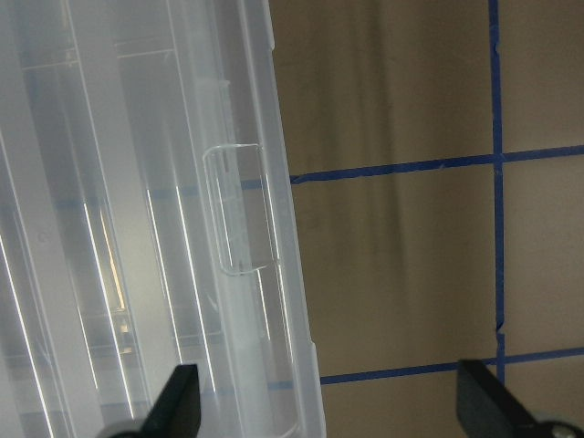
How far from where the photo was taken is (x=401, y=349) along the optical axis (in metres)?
0.499

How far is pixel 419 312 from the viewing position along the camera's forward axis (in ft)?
1.612

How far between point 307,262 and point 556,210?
0.285 meters

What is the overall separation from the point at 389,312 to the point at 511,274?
0.147 metres

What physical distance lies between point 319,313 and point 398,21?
0.325 m

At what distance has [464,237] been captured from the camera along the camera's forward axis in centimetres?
47.7

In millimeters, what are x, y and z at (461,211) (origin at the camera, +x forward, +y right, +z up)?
(472, 186, 9)

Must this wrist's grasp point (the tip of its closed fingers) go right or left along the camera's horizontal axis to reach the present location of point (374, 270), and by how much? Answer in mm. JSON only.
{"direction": "right", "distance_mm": 80}

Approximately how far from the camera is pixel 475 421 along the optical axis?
0.130 metres

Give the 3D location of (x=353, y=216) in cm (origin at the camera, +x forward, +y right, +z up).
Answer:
(46.9, 6.6, 0.3)

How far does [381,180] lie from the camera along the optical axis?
46.3 centimetres

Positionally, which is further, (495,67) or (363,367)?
(363,367)

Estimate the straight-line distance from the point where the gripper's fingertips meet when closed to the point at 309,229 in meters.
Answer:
0.313

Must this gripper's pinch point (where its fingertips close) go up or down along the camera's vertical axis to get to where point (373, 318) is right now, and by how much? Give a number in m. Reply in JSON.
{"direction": "down", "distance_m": 0.058}

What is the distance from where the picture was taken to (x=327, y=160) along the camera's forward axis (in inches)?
18.01

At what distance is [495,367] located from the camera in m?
0.507

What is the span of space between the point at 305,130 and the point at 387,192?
11.2cm

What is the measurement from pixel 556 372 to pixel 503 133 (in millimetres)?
297

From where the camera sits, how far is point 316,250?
475 mm

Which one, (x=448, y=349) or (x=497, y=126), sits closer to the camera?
(x=497, y=126)

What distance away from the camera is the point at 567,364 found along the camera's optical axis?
1.670 ft

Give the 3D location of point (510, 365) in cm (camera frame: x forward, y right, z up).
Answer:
(50.7, 25.9, -17.5)

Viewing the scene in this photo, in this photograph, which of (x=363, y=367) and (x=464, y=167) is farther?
(x=363, y=367)

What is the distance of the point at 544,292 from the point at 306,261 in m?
0.280

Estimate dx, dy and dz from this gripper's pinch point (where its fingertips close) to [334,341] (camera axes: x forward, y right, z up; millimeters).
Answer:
(334, 35, -85)
